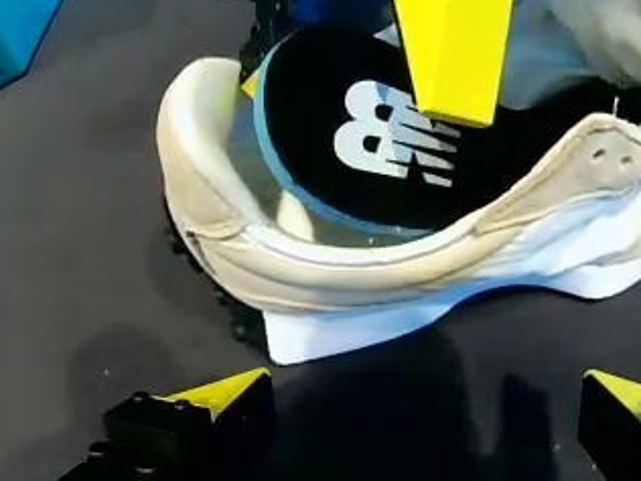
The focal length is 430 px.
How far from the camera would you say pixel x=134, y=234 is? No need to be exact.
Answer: I'd say 23 centimetres.
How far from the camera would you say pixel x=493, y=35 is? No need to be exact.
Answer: I'd say 7 centimetres.
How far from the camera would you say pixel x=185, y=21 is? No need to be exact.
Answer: I'd say 30 centimetres.
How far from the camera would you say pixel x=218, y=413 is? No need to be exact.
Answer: I'd say 8 centimetres.
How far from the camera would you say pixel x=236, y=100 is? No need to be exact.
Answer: I'd say 12 centimetres.
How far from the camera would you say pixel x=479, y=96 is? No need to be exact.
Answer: I'd say 8 centimetres.
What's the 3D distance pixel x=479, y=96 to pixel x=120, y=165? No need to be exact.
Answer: About 23 centimetres, straight-line.
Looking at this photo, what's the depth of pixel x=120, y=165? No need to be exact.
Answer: Close to 25 centimetres.
